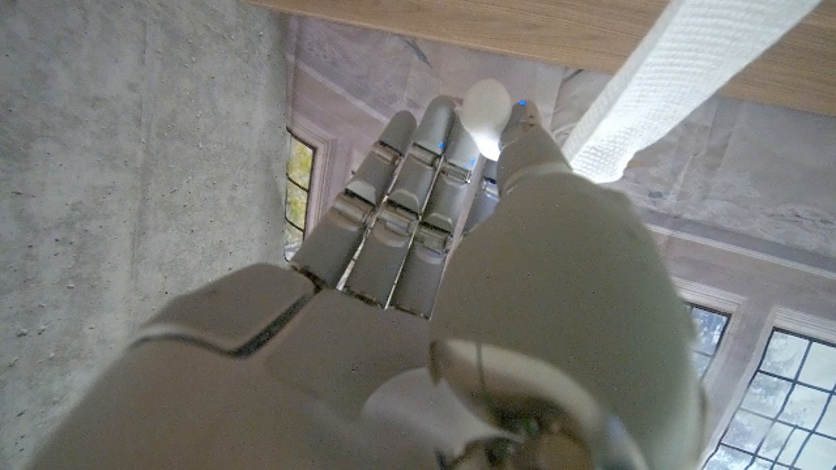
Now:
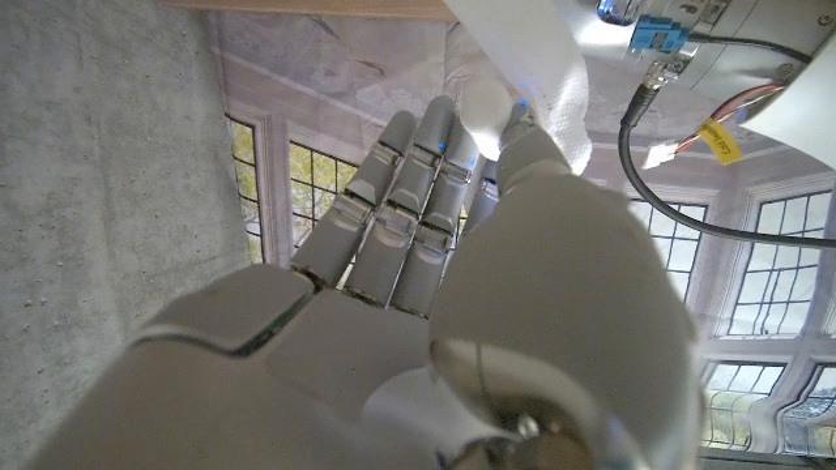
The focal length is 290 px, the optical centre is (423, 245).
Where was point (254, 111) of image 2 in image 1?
[318, 132]
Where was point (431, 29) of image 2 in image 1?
[544, 73]
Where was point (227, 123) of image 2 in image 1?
[287, 137]
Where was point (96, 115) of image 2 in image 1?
[147, 116]
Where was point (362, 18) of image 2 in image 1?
[463, 48]
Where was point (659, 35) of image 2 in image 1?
out of view
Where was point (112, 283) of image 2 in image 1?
[128, 307]
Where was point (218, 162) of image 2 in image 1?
[269, 174]
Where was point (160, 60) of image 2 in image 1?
[229, 61]
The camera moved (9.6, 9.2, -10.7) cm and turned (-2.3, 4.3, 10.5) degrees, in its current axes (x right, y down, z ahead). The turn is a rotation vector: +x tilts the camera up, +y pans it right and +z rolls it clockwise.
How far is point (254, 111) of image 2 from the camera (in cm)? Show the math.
In image 1: (318, 132)
Lens distortion: small, but non-square pixels can throw off triangulation
Estimated depth ≈ 62.8 cm
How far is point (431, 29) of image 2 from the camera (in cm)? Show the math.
In image 1: (544, 73)
Lens distortion: small, but non-square pixels can throw off triangulation
Estimated depth ≈ 58.6 cm
